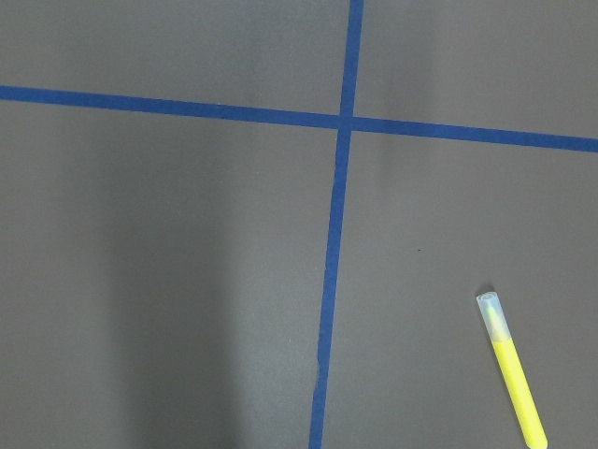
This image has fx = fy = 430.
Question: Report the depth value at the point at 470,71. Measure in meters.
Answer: 0.319 m

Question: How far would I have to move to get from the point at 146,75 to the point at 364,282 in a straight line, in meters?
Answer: 0.223 m

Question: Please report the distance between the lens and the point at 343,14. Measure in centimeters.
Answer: 31.1 cm

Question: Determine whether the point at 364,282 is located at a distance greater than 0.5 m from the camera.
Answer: No

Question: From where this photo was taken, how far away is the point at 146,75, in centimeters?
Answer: 31.1 cm

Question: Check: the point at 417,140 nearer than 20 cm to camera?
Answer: No

